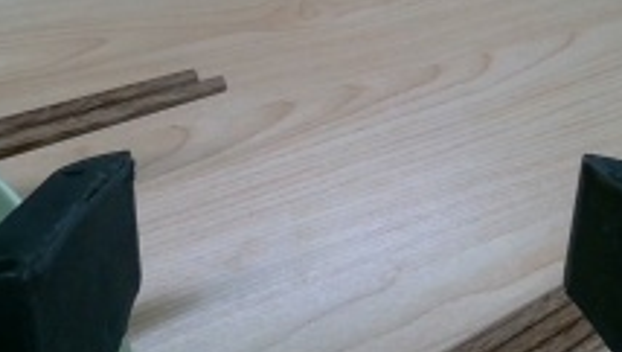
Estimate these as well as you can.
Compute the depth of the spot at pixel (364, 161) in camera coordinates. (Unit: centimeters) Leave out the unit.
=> 27.5
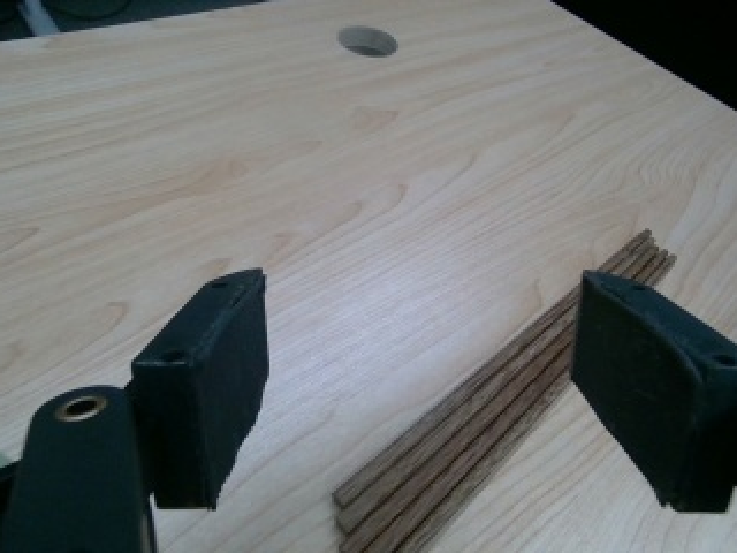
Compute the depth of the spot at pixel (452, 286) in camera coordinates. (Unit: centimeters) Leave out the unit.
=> 26.0
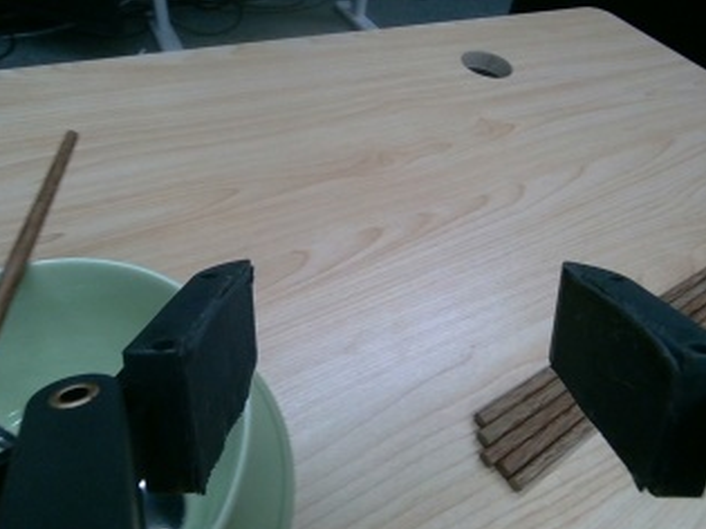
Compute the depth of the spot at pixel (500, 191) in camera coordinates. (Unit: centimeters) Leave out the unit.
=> 33.5
